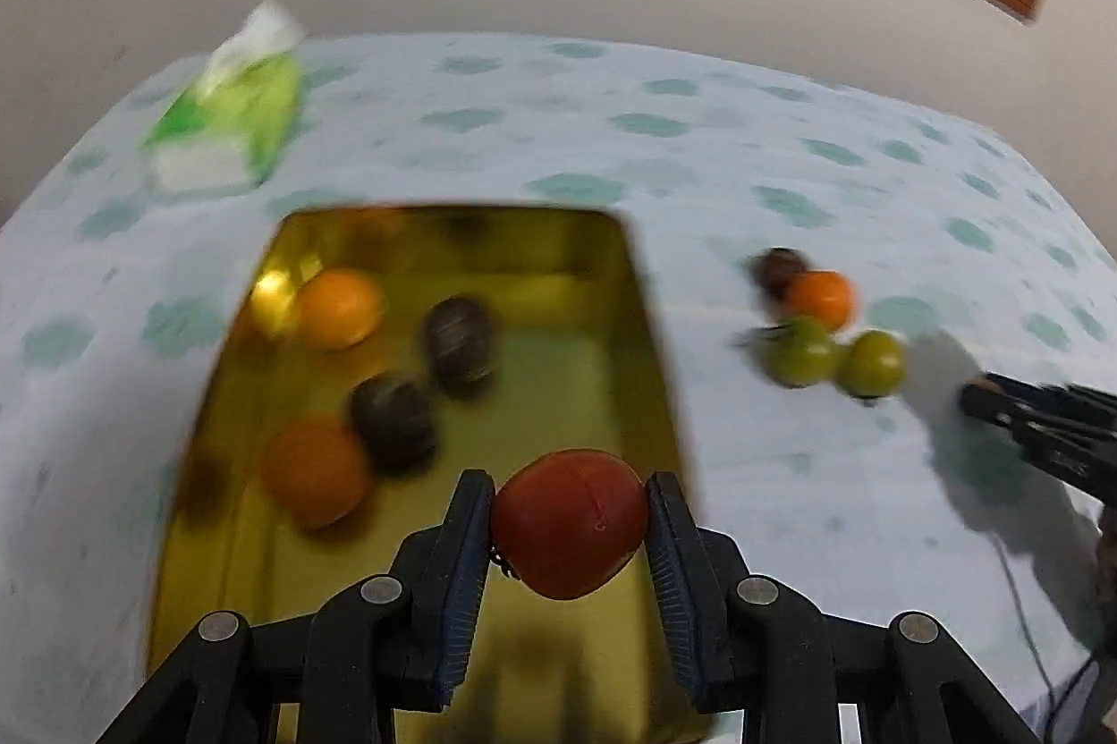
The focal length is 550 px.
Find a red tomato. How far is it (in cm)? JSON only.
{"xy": [571, 518], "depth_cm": 9.9}
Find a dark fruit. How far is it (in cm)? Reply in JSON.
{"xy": [392, 413], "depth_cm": 20.8}
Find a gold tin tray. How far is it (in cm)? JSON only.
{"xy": [571, 683], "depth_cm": 17.0}
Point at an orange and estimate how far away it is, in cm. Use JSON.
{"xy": [824, 296], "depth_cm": 27.1}
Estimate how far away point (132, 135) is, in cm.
39.4
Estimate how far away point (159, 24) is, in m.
0.64
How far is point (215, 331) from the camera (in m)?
0.26
